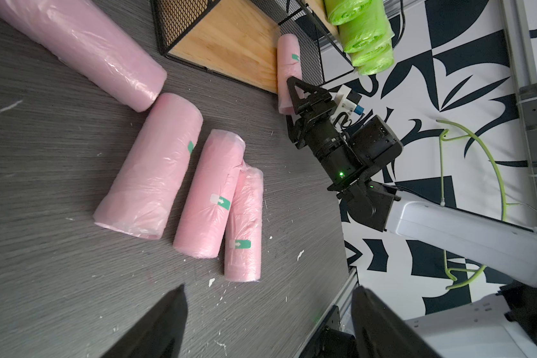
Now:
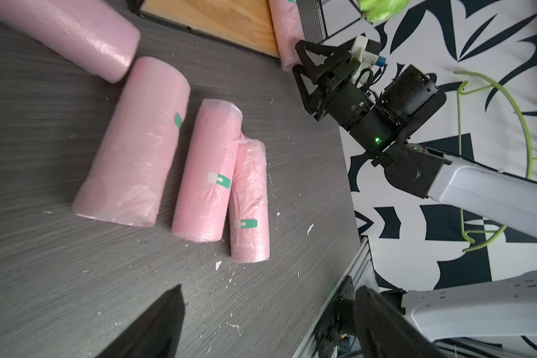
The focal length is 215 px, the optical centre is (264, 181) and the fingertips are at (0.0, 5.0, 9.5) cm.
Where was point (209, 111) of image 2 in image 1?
[216, 140]
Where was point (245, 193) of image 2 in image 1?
[242, 215]
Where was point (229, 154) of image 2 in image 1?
[231, 179]
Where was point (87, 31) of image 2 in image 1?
[126, 72]
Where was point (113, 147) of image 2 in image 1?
[135, 167]
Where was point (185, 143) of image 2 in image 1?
[193, 167]
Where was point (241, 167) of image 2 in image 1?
[240, 192]
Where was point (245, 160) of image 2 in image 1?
[244, 185]
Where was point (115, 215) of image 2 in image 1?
[131, 227]
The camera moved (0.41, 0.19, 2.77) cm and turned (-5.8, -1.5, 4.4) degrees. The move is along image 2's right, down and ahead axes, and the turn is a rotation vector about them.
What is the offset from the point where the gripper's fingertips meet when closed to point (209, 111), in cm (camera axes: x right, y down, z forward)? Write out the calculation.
Match in image 1: (216, 140)
Lens distortion: small, but non-square pixels can throw off triangulation
Estimated depth ≈ 23.3 cm
Right of the camera ≈ -6.0 cm
Down from the camera ≈ -7.0 cm
Offset = (right, down, depth) - fingertips = (-6.0, -7.0, 23.3) - (0.0, 5.0, 9.5) = (-6.0, -12.0, 13.8) cm
Between the fingers? no
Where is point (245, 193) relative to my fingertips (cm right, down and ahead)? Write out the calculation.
Match in image 1: (242, 215)
Lens distortion: small
Corrected for the turn = (242, 215) rotated by (5.8, 1.5, -4.4) degrees = (250, 194)
Disparity in x = 250 - 245 = 5 px, too small to triangulate
Estimated depth ≈ 26.3 cm
Right of the camera = (x - centre x) * depth / focal length = (245 - 264) * 26.3 / 215 = -2.3 cm
Down from the camera = (y - centre y) * depth / focal length = (193 - 181) * 26.3 / 215 = 1.5 cm
Offset = (right, down, depth) - fingertips = (-2.3, 1.5, 26.3) - (0.0, 5.0, 9.5) = (-2.3, -3.5, 16.8) cm
Between the fingers? no
